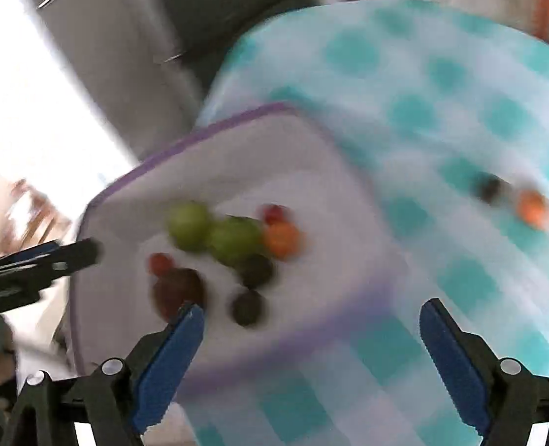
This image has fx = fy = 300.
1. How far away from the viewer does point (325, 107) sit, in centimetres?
Approx. 35.7 cm
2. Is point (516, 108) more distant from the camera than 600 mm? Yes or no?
No
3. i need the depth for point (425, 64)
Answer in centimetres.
Approx. 36.2 cm
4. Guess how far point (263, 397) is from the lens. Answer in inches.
Approx. 11.0 in
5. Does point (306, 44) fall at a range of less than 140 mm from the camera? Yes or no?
No
